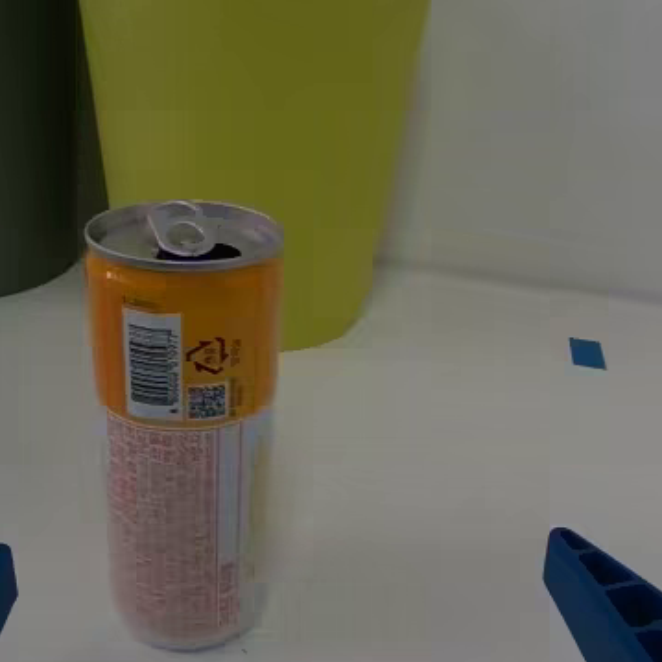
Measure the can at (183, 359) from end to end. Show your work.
Physical size: about 13.7 cm
Edges: (183, 201), (183, 648)
Size in the image = 648 - 201 = 447 px
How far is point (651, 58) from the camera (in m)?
0.457
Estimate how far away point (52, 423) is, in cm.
33.9
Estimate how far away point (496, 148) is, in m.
0.502
